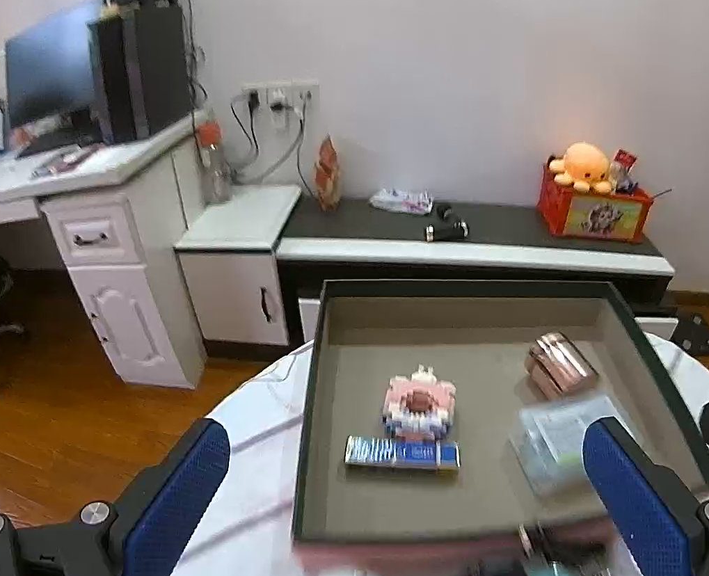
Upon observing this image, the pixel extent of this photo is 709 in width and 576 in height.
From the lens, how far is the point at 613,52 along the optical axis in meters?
1.033

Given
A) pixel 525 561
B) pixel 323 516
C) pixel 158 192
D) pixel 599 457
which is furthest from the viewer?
pixel 158 192

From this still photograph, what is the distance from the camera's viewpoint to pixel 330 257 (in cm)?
113.4

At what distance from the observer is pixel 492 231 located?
1.229 m

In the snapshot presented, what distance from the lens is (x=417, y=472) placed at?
28.4 centimetres

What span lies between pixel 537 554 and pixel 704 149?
1668 mm

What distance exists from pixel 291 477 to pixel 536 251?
1.046m

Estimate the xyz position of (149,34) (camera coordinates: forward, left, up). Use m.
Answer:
(0.910, 0.568, 0.673)

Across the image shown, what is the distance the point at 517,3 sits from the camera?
1.006 metres

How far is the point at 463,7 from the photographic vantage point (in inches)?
41.00

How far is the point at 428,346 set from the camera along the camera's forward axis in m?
0.390

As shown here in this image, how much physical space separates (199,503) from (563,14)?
1431mm

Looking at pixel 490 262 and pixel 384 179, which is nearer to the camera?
pixel 490 262

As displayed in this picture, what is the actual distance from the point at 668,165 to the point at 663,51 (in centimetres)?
43.3

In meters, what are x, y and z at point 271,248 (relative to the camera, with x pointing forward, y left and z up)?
(1.135, 0.223, 0.105)

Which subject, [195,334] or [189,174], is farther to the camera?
[195,334]

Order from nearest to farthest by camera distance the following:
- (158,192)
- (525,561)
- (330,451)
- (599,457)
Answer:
1. (599,457)
2. (525,561)
3. (330,451)
4. (158,192)

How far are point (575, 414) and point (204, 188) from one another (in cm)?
129.2

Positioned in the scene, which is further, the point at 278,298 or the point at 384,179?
the point at 384,179

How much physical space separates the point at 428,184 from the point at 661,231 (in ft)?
3.142

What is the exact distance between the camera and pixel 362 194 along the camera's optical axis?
1433 mm

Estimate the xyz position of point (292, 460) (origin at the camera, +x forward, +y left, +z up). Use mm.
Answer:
(299, 48, -127)

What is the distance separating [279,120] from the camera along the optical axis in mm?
1294
